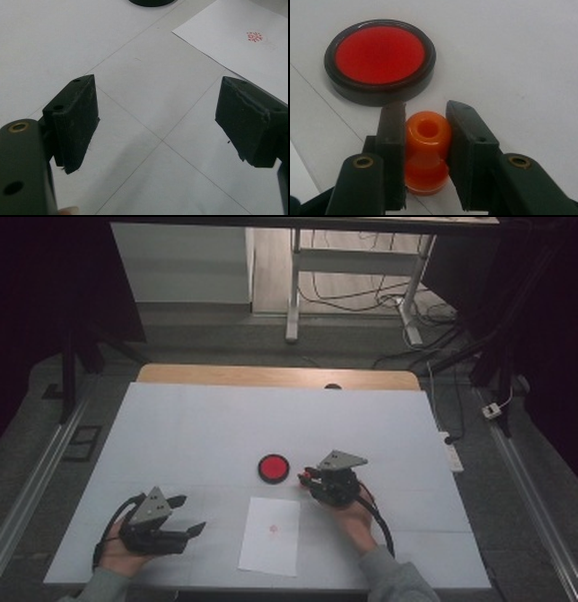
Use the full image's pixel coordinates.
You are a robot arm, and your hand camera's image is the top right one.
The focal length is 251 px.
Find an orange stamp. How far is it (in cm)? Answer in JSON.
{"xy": [425, 149], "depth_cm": 8.8}
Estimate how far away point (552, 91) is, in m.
0.15
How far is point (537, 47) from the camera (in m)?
0.17
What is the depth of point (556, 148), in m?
0.12
